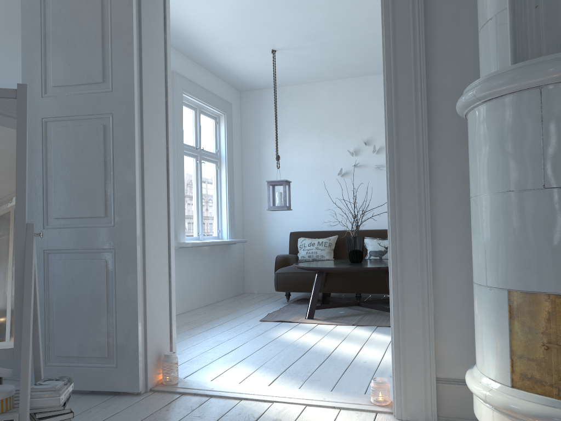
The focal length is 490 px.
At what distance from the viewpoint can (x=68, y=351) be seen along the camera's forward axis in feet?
8.51

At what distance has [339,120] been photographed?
6.35 meters

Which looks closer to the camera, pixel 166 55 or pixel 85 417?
pixel 85 417

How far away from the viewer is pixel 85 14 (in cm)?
262

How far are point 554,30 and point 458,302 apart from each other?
1111 mm

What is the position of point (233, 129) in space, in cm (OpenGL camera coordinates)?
(-63, 122, -656)

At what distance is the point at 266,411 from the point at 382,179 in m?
4.35

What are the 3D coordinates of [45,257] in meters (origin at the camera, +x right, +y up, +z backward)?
(-1.27, -0.21, -2.63)

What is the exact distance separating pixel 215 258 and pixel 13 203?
3953 millimetres

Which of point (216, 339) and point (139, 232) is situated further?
point (216, 339)

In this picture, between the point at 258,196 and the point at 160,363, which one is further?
the point at 258,196

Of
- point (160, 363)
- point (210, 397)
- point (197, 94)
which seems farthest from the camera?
point (197, 94)

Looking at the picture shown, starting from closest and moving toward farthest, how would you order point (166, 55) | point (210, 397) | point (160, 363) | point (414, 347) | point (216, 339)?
1. point (414, 347)
2. point (210, 397)
3. point (160, 363)
4. point (166, 55)
5. point (216, 339)

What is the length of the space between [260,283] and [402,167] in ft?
15.5

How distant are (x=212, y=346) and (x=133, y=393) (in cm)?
106

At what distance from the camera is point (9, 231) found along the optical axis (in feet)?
6.53

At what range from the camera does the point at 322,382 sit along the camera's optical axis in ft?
8.81

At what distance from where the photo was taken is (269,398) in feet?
7.94

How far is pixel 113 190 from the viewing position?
2.57 meters

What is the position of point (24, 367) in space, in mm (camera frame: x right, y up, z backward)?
(-987, -570, -1876)

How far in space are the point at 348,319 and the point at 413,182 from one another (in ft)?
8.62

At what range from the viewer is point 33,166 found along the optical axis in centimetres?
265

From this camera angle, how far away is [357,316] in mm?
4670
